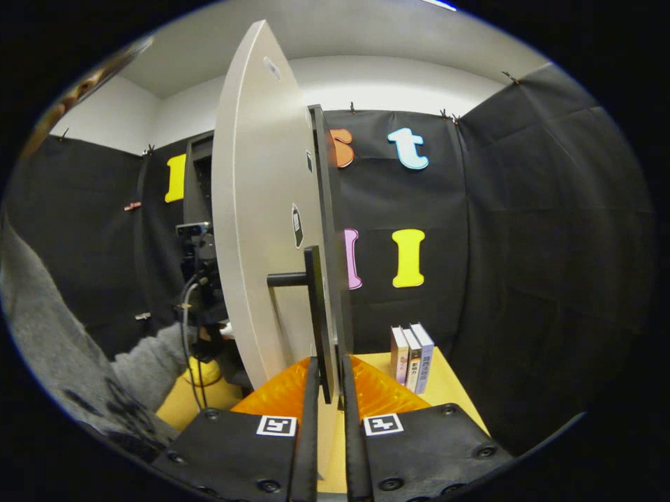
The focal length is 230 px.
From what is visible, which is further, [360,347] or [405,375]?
[360,347]

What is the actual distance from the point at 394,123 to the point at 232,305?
48.12 inches

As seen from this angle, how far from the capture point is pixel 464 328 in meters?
0.925

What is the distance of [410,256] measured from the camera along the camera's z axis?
970mm

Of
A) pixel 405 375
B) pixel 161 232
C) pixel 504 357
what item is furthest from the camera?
pixel 161 232

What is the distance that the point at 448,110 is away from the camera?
0.957 m

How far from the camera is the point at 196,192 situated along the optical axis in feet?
1.669

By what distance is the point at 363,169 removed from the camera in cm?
96.2

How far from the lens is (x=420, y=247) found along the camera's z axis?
3.178 ft

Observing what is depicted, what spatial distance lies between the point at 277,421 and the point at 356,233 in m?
0.929

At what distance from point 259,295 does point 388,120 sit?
1207mm

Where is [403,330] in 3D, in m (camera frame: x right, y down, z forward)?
(0.217, 0.278, 0.637)

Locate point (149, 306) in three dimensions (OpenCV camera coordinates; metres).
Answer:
(-1.022, 0.342, 0.889)

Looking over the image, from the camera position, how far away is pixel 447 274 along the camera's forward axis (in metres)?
0.964

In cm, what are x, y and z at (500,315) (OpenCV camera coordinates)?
(69.5, 29.9, 71.6)

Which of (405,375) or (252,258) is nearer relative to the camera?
(252,258)

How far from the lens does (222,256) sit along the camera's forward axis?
0.099 metres

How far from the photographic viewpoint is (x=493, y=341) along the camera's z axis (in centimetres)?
71.6

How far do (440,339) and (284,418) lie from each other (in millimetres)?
1157

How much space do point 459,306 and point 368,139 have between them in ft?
3.387

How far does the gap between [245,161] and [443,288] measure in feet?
3.481

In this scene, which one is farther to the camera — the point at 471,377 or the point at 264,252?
the point at 471,377

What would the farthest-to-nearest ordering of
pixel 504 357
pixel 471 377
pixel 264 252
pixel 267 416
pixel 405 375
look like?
pixel 471 377 > pixel 504 357 > pixel 405 375 > pixel 264 252 > pixel 267 416
